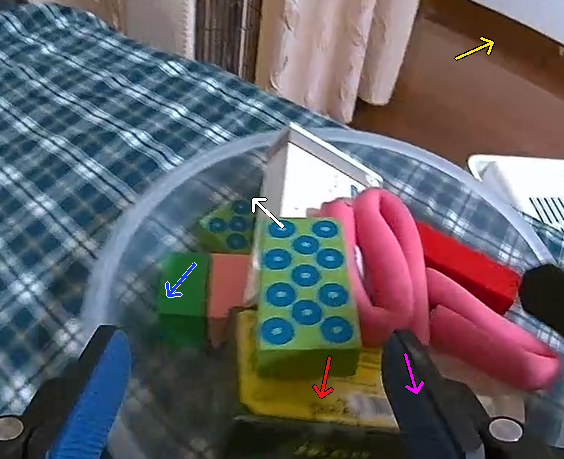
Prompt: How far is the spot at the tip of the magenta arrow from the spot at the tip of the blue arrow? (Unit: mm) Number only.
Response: 123

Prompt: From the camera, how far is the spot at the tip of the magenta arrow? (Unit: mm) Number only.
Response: 90

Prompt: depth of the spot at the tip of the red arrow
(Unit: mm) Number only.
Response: 138

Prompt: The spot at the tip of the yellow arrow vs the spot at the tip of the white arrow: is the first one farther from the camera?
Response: yes

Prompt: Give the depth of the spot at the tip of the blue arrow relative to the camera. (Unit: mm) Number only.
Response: 188

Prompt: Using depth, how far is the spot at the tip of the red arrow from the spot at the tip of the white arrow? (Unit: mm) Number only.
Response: 129

